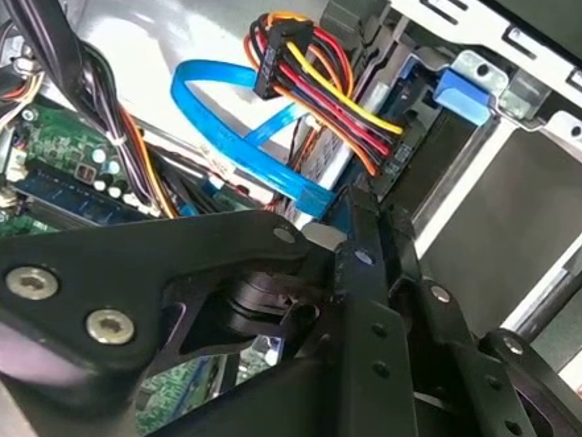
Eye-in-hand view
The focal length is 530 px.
Seen from the camera, of the spot at (483, 40) and the spot at (280, 380) the further one is the spot at (483, 40).
Seen from the camera, of the spot at (91, 97) and the blue carrier at (462, 89) the further one is the spot at (91, 97).
Seen from the camera, of the spot at (343, 309) and the spot at (459, 172) the further one is the spot at (459, 172).
Seen from the camera, of the spot at (371, 201) and the spot at (235, 227) the further one is the spot at (371, 201).
Measured point to point, the blue carrier at (462, 89) and the spot at (343, 309) are 0.089 metres apart.
